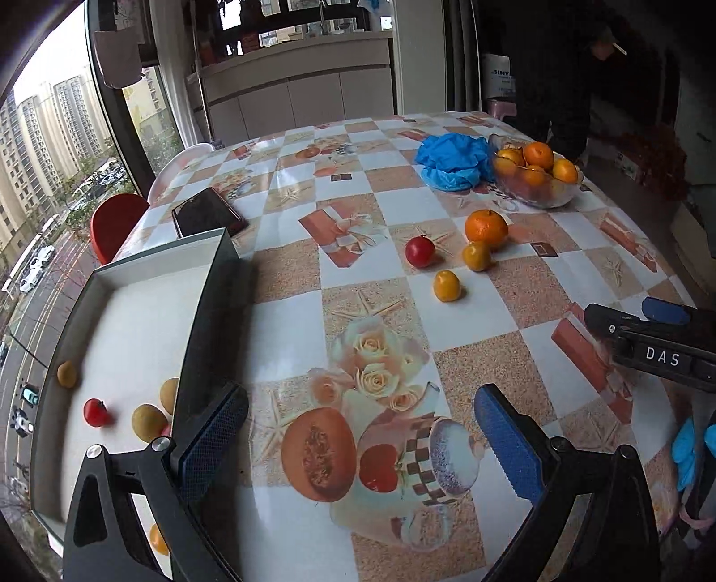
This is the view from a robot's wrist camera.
Input: If you flipped this picture across its vertical axis, on which side of the dark phone would the red tomato seen at 419,252 be: left or right?
Output: left
Input: To put a marker next to the dark phone on the side nearest the red tomato seen at 419,252, should it go on the right or left of the dark phone in the photo?
Output: right
Input: To get the white tray seen at 134,314 out of the picture by the shortest sideways route, do I slide it right or left?
Output: left
